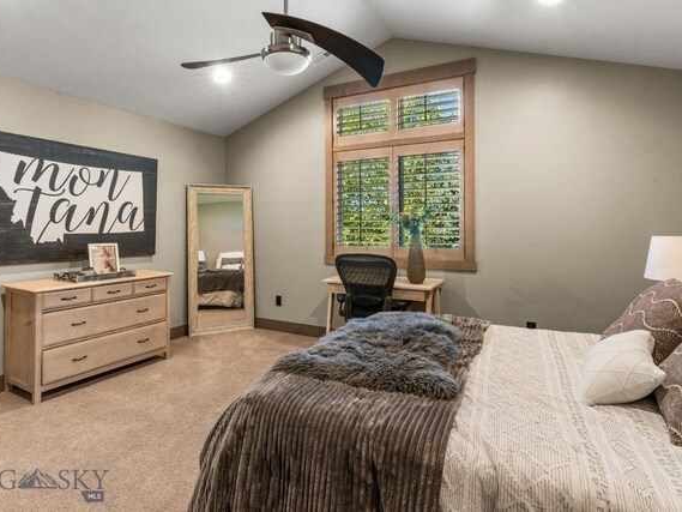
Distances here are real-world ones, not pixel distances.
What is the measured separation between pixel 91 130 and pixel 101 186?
0.51m

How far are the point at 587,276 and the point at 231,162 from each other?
421 cm

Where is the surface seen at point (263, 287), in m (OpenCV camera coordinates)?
(-0.99, 0.40, 4.75)

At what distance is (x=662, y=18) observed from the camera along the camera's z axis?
227 centimetres

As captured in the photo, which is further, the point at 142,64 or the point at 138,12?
the point at 142,64

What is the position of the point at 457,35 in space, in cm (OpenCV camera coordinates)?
(106, -200, 338)

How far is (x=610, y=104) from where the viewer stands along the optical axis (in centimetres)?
305

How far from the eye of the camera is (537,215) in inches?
132

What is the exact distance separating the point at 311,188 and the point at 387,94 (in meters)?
1.33

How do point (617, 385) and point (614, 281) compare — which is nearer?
point (617, 385)

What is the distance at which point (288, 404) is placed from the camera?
4.12 feet

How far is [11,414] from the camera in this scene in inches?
101

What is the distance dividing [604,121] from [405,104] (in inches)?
70.2

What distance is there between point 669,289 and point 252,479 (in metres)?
1.87

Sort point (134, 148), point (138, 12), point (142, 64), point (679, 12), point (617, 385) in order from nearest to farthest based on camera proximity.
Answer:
point (617, 385)
point (679, 12)
point (138, 12)
point (142, 64)
point (134, 148)

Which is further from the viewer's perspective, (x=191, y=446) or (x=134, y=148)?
(x=134, y=148)

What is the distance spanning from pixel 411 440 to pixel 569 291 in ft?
9.38

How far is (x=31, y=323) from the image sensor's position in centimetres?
270

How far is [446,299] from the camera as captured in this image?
3.75m

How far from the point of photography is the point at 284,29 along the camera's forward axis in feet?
6.31

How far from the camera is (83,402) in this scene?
2.74 m

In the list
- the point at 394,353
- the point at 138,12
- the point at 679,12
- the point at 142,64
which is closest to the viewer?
the point at 394,353

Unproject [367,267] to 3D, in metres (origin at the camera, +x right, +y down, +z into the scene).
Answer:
(0.24, 0.11, 3.33)
